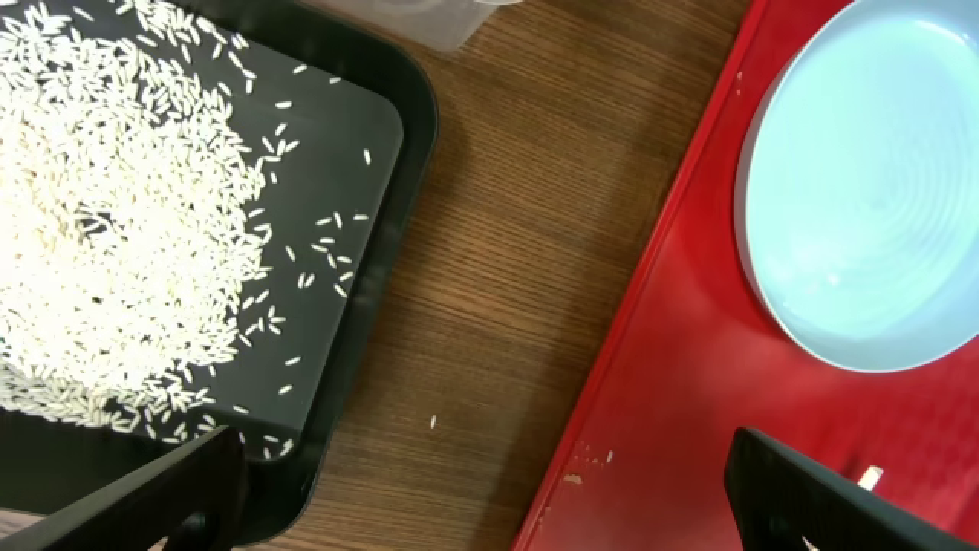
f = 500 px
Aligning the claw with the shallow black rectangular tray at pixel column 63, row 459 in the tool frame takes 16 centimetres left and 7 centimetres down.
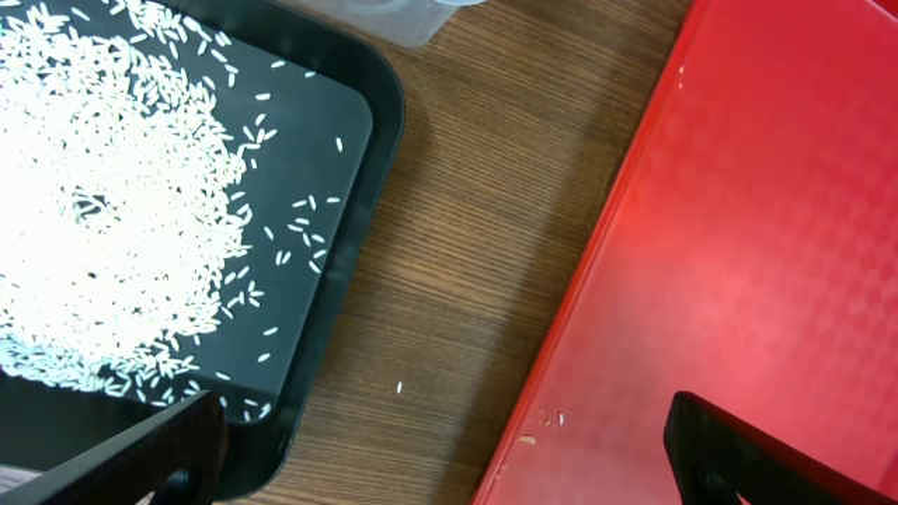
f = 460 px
Aligning the claw with the shallow black rectangular tray at pixel column 58, row 421 in the tool frame takes 16 centimetres left and 7 centimetres down.
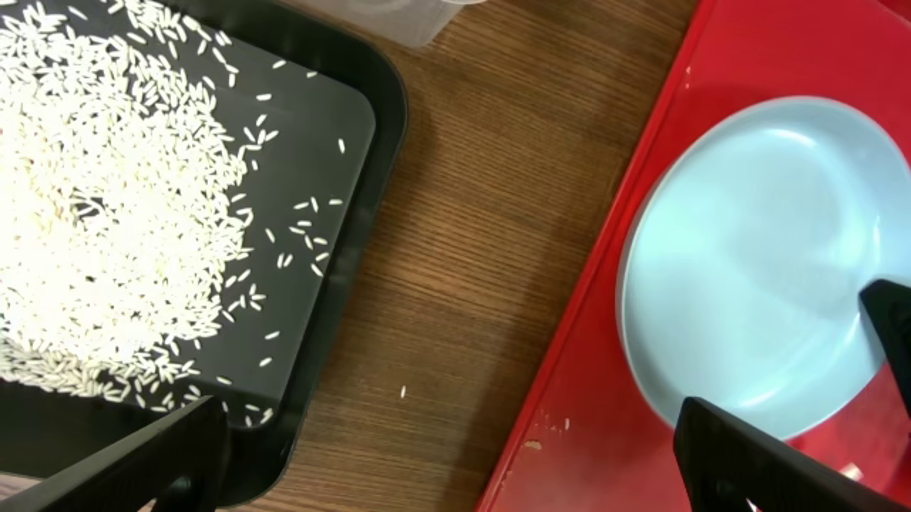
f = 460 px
Aligning the claw with the shallow black rectangular tray at pixel column 59, row 427 in the tool frame takes 16 centimetres left and 7 centimetres down.
